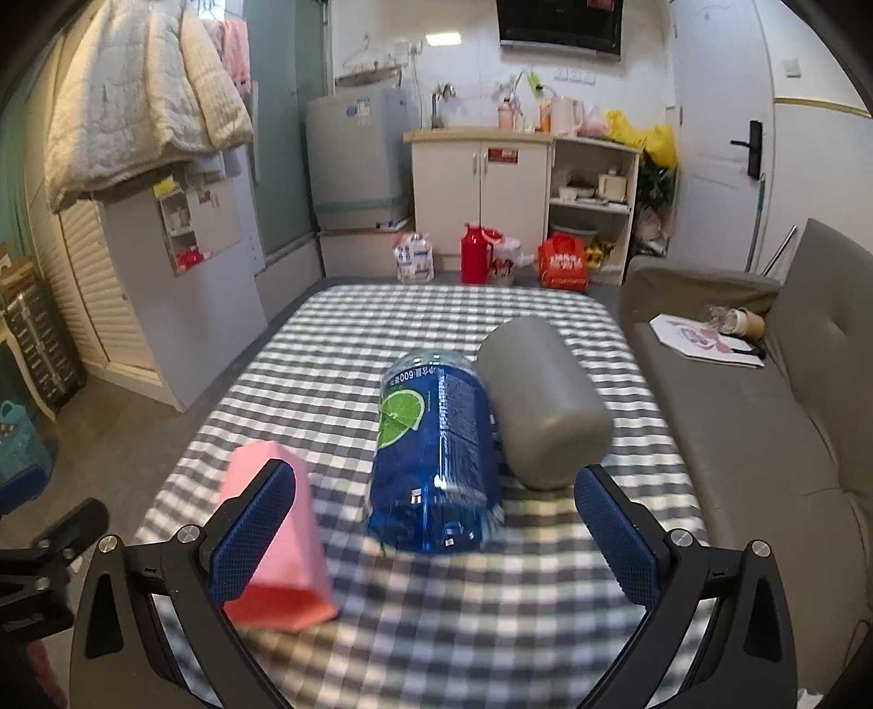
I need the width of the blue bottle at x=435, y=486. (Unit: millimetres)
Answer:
58 millimetres.
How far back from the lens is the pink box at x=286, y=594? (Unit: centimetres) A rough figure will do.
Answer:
11 centimetres.
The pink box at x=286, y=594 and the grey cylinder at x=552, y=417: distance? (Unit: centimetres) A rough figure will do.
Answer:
15 centimetres.
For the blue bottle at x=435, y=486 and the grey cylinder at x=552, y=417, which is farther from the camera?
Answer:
The grey cylinder.
